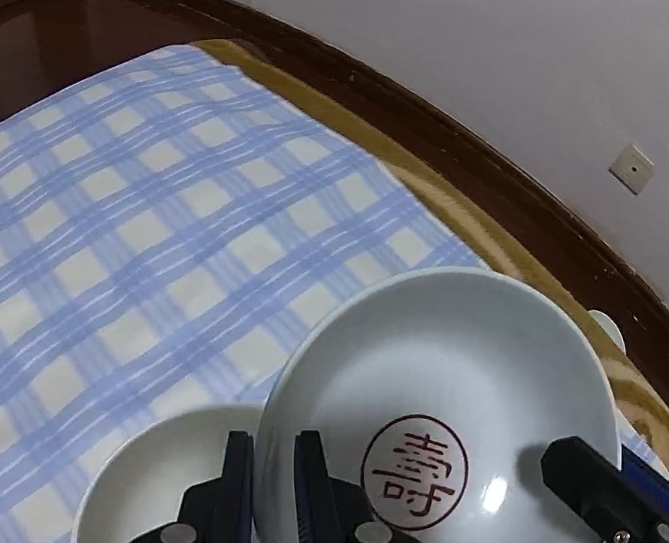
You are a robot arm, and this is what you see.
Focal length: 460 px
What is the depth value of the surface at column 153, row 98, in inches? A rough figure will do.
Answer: 14
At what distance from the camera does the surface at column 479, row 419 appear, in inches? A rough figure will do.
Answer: 6
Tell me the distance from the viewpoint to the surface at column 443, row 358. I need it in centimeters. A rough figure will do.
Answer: 15
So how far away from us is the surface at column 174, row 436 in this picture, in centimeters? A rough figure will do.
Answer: 17
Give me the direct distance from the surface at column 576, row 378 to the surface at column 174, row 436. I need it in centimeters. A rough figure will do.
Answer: 15
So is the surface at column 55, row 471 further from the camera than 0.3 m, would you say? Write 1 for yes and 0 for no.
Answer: 0
